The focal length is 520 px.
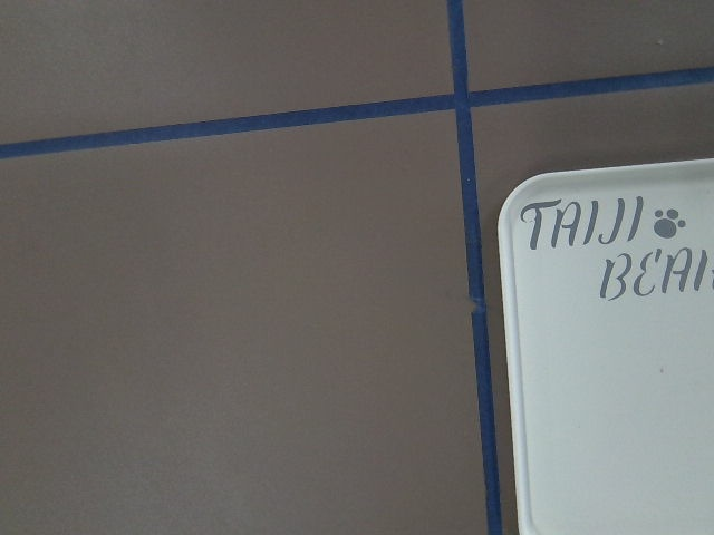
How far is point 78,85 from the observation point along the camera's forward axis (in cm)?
36.3

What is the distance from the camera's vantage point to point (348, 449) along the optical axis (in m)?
0.37

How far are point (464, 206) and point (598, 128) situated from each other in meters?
0.10

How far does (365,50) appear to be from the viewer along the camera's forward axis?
34.6cm

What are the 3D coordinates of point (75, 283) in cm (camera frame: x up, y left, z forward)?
(-1.0, 20.4, 37.4)

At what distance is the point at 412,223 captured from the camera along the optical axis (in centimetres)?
35.2

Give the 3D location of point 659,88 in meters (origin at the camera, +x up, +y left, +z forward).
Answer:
(0.117, -0.195, 0.333)

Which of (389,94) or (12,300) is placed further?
(12,300)

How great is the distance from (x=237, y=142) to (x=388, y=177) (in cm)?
10.8

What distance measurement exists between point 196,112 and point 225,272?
4.44 inches

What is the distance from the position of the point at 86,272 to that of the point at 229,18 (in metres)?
0.20

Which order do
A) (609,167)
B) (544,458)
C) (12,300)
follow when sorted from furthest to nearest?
(12,300) > (544,458) > (609,167)

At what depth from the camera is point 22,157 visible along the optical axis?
371mm

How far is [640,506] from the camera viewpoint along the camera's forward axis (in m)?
0.35

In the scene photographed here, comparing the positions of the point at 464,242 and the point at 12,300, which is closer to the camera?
the point at 464,242

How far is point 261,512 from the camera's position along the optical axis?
375 mm

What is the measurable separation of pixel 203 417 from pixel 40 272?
0.16m

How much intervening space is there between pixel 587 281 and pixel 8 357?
1.368 ft

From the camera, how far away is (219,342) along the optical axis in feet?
1.21

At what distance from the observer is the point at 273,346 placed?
1.201ft

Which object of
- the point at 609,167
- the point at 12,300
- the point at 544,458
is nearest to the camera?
the point at 609,167

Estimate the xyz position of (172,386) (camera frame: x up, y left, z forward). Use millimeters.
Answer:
(-84, 133, 374)
